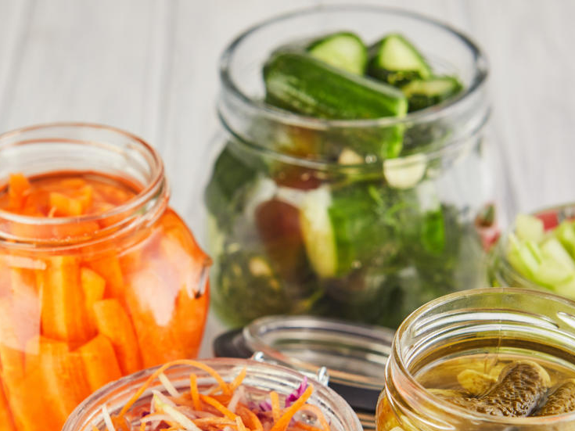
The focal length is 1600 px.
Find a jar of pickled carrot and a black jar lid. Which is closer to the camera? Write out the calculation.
Jar of pickled carrot: at (60, 281), depth ≈ 57.4 cm
Black jar lid: at (319, 352), depth ≈ 65.6 cm
Compare the depths: 57.4 < 65.6
Closer: jar of pickled carrot
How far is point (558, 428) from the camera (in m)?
0.48
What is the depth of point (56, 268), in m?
0.57
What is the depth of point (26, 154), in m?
0.63
